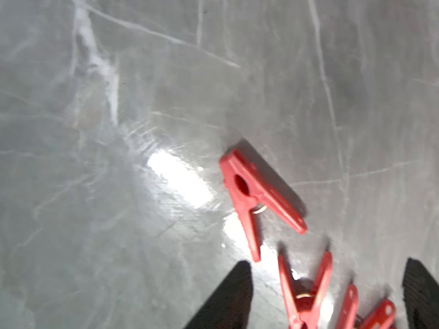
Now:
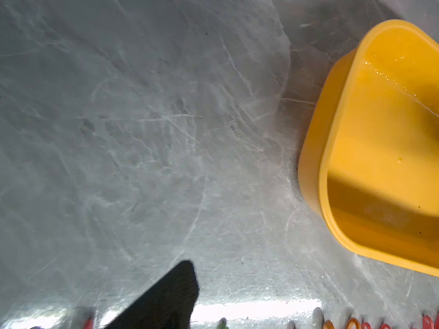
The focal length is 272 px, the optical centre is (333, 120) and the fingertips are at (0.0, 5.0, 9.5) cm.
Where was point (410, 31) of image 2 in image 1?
out of view
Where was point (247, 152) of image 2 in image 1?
out of view
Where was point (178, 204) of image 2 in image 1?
out of view
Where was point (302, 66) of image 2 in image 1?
out of view
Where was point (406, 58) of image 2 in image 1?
out of view
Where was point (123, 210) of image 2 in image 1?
out of view
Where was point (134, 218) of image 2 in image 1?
out of view
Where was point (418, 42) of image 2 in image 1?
out of view
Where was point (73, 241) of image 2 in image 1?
[416, 230]
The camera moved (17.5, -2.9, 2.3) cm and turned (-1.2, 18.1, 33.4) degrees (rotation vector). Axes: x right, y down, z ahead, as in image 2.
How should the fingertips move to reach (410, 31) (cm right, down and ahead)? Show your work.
Same point in image 1: out of view, so can't triangulate
Depth ≈ 20.7 cm
Right of the camera ≈ 5.8 cm
Down from the camera ≈ -6.4 cm
From the fingertips = (right, down, depth) - fingertips = (5.8, -6.4, 20.7) - (0.0, 5.0, 9.5) = (5.8, -11.4, 11.2) cm
Between the fingers? no
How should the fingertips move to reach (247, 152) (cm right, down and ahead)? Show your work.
Same point in image 1: out of view, so can't triangulate
Depth ≈ 20.8 cm
Right of the camera = (x - centre x) · depth / focal length = (247 - 333) · 20.8 / 272 = -6.6 cm
Down from the camera = (y - centre y) · depth / focal length = (152 - 120) · 20.8 / 272 = 2.4 cm
From the fingertips = (right, down, depth) - fingertips = (-6.6, 2.4, 20.8) - (0.0, 5.0, 9.5) = (-6.6, -2.6, 11.3) cm
Between the fingers? no
